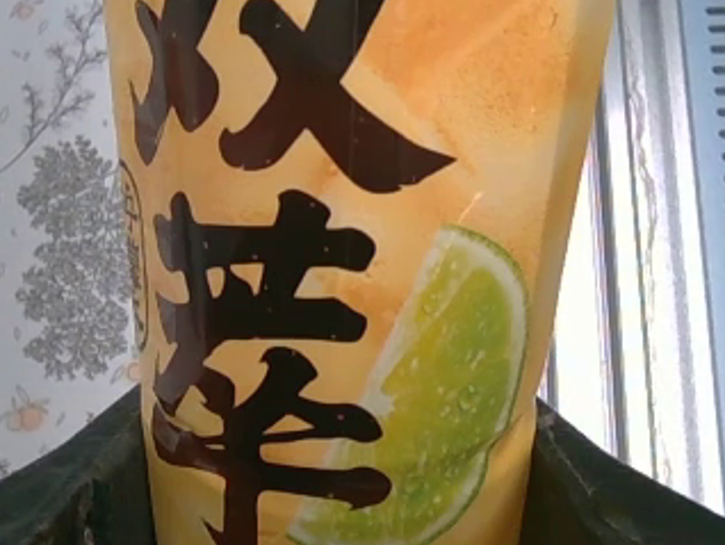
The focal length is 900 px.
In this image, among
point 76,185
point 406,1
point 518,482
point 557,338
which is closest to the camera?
point 406,1

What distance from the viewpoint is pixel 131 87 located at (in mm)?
94

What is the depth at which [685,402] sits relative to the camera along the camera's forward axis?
15.71 inches

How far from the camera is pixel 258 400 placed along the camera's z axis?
9.5 cm

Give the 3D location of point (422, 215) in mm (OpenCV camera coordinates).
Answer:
(6, -5, 86)

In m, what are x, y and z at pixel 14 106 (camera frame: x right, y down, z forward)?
(-0.177, -0.085, 0.448)

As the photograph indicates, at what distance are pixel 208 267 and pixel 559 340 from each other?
0.335 meters

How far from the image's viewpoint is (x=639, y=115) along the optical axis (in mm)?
435

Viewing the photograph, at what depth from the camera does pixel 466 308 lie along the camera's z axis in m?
0.092

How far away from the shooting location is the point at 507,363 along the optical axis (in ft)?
0.323

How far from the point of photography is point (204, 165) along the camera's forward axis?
0.087m

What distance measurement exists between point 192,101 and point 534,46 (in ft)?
0.107

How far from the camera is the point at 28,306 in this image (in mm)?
420

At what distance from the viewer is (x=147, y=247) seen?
9.9cm

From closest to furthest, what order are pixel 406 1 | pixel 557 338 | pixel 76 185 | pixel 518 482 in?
pixel 406 1
pixel 518 482
pixel 557 338
pixel 76 185

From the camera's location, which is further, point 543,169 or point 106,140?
point 106,140

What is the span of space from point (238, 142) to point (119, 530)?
50 millimetres

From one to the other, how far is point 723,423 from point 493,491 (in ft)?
1.072

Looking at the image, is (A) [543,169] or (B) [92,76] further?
(B) [92,76]

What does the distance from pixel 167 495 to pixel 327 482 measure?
0.023 metres

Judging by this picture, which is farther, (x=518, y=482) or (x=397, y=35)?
(x=518, y=482)

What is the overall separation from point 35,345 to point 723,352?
0.316 metres

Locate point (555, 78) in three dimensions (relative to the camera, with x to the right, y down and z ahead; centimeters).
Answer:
(1.9, -1.9, 8.7)
